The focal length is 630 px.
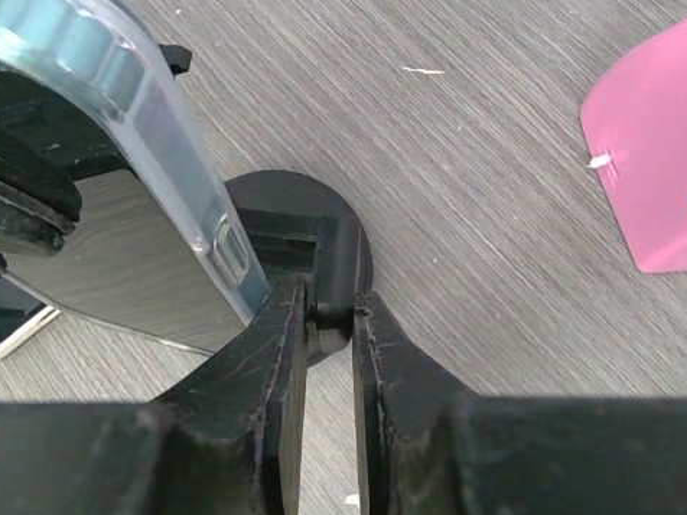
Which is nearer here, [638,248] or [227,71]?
[638,248]

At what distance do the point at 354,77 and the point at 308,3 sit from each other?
59 mm

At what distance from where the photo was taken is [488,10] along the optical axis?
370 mm

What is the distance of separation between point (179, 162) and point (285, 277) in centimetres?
6.7

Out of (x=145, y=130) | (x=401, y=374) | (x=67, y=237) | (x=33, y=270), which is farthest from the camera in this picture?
(x=33, y=270)

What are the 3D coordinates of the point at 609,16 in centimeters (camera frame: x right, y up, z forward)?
(15.7, 14.3, 36.2)

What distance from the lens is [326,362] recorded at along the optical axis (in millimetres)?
338

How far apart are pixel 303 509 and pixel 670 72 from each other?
270 mm

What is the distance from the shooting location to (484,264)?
34.0cm

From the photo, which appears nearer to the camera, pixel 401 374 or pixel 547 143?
pixel 401 374

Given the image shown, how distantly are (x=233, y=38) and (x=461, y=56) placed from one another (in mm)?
141

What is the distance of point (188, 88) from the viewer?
37.9 cm

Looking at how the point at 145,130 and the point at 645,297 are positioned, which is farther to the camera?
the point at 645,297

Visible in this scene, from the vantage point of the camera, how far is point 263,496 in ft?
0.225

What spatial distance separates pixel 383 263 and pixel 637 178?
5.38 inches

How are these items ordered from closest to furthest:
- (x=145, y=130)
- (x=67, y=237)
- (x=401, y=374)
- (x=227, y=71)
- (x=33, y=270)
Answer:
(x=145, y=130), (x=401, y=374), (x=67, y=237), (x=33, y=270), (x=227, y=71)

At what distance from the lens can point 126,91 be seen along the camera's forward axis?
0.203 feet

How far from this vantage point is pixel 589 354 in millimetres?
325

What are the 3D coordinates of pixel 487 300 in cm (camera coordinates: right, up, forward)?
(7.7, -2.3, 33.6)

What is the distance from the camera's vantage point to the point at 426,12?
37.4cm

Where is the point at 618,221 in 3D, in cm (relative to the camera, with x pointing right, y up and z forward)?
(14.7, 2.0, 33.3)

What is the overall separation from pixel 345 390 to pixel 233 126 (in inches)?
6.60

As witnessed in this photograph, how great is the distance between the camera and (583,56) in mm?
358
